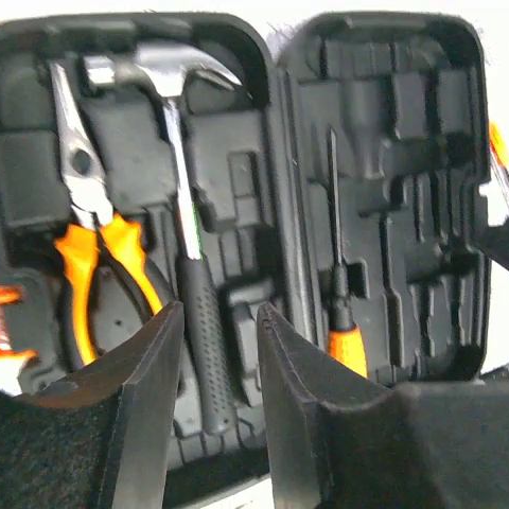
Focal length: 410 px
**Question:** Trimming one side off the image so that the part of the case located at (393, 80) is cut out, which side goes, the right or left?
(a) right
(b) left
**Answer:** (a) right

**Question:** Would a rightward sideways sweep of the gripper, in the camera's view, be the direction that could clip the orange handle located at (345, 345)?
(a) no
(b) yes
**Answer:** (b) yes

